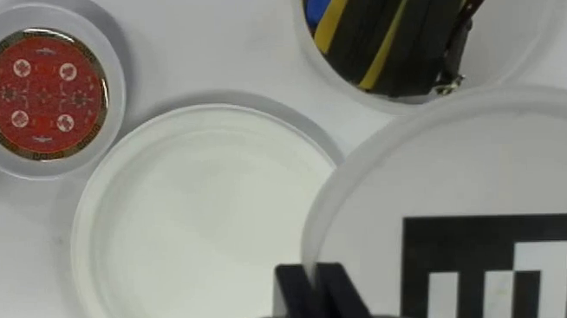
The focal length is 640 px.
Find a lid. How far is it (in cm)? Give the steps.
Position in the image: (37, 87)
Edge pixels: (0, 14), (77, 168)
Span in pixels = √((77 − 0)² + (168 − 14)²) = 172 px
Physical span ≈ 8.6 cm
Depth = focal length × physical span / span in pixels = 640 × 8.6 / 172 = 32.0 cm
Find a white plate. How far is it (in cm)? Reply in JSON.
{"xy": [203, 186], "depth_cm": 34.3}
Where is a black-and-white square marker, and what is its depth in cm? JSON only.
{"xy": [495, 269], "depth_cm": 18.0}
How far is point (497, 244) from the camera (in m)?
0.180
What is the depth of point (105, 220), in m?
0.344
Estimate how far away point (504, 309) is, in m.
0.181
